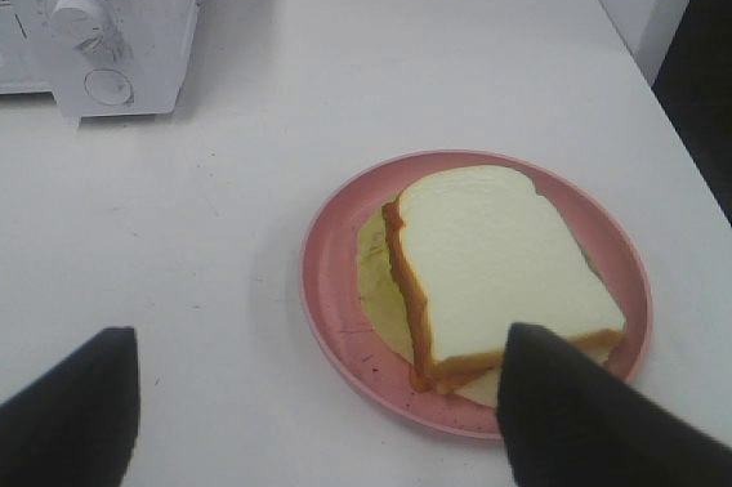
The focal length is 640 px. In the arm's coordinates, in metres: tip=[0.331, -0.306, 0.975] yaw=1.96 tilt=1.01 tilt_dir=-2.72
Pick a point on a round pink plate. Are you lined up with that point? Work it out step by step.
Round pink plate: at (333, 294)
Going straight down, the gripper lands: below the picture
Error right in the picture ≈ 0.005 m
Error up in the picture ≈ 0.157 m
Picture right, in the arm's axes = (cos(yaw), sin(yaw)) = (cos(1.96), sin(1.96)) = (-0.379, 0.925)
Picture up, in the arm's axes = (-sin(yaw), cos(yaw)) = (-0.925, -0.379)
Move = error right * picture right + error up * picture up = 0.005 * (-0.379, 0.925) + 0.157 * (-0.925, -0.379) = (-0.147, -0.055) m
Goal = tip + move = (0.331, -0.306) + (-0.147, -0.055) = (0.184, -0.361) m
Distance to move = sqrt((-0.147)^2 + (-0.055)^2) = 0.157 m
Lined up (within 0.02 m)? 0.157 >= 0.02, so no
